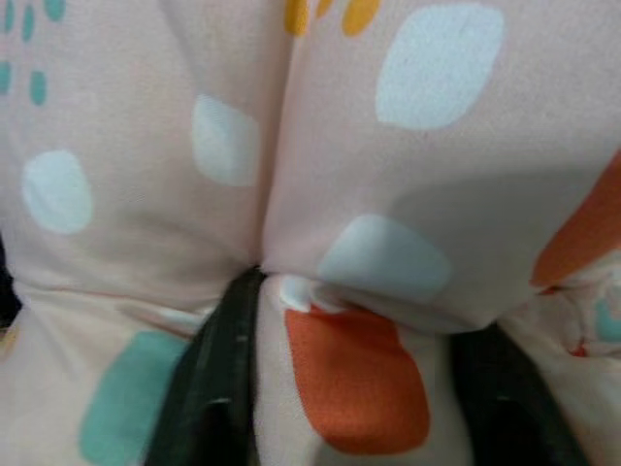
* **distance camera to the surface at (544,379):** 7.5 cm
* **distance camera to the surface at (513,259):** 6.5 cm
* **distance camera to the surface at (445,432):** 7.1 cm
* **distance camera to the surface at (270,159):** 7.5 cm
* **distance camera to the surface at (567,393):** 7.7 cm
